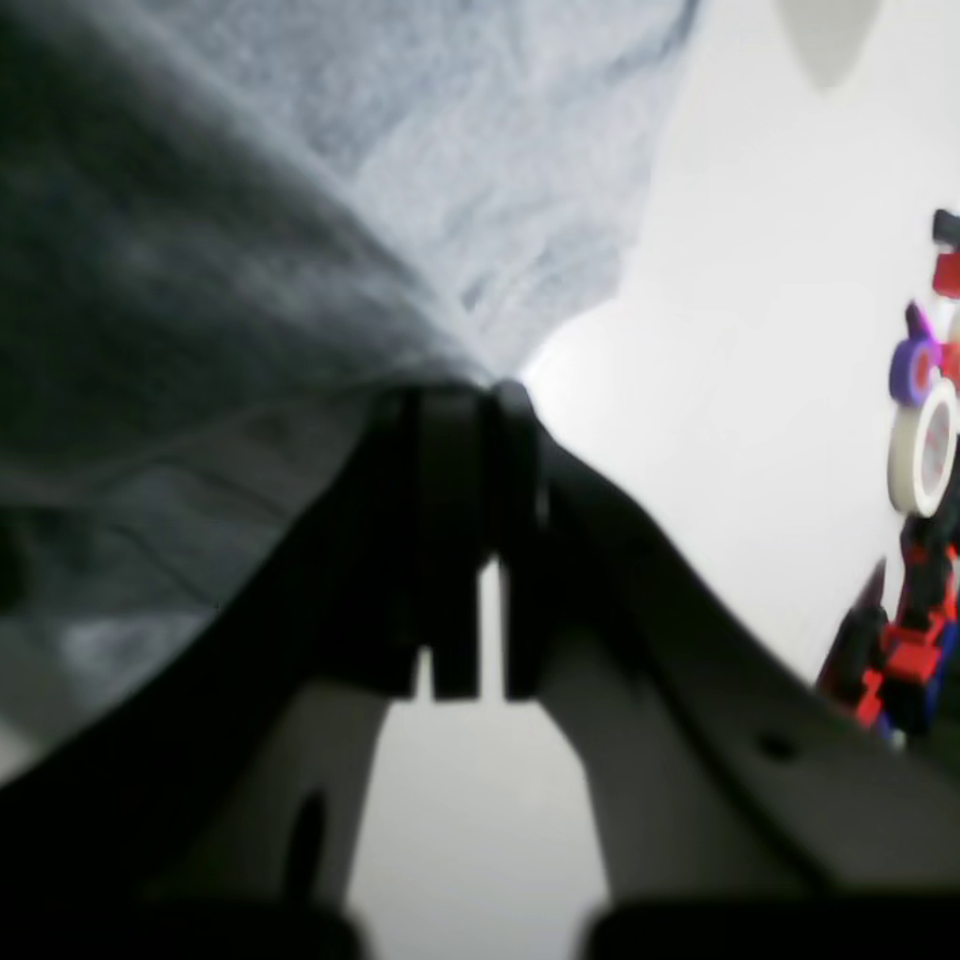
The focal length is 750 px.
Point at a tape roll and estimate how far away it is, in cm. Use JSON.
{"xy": [922, 436], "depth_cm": 59.4}
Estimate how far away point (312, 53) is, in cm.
19.8
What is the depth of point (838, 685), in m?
0.55
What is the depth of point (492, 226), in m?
0.25
